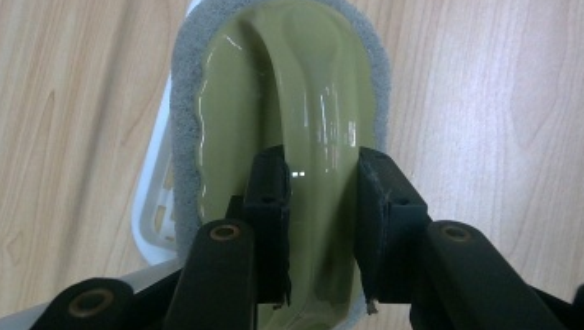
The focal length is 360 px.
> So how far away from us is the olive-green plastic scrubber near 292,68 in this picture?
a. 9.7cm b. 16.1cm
a. 9.7cm
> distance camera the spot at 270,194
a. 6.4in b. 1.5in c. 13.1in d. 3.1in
d. 3.1in
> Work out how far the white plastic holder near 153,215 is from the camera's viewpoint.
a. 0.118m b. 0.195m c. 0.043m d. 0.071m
b. 0.195m
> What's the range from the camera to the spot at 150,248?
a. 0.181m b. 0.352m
a. 0.181m
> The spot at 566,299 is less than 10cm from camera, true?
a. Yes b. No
b. No
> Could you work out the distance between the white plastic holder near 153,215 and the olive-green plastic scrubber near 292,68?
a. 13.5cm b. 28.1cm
a. 13.5cm
